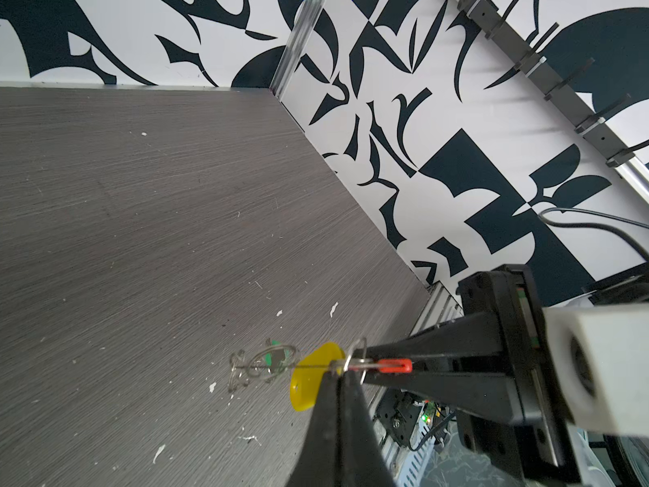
In camera coordinates, the spot at pixel (496, 28) has a depth of 18.5 inches.
The spot at pixel (353, 130) is at a depth of 29.5 inches.
Along the camera's viewing axis, the spot at pixel (384, 438) is 17.8 inches out.
In camera coordinates, the spot at pixel (185, 309) has a depth of 15.6 inches.
Depth comparison of the spot at pixel (97, 63) and the spot at pixel (600, 404): the farther is the spot at pixel (97, 63).
The distance from the camera to the spot at pixel (567, 75) is 17.9 inches.
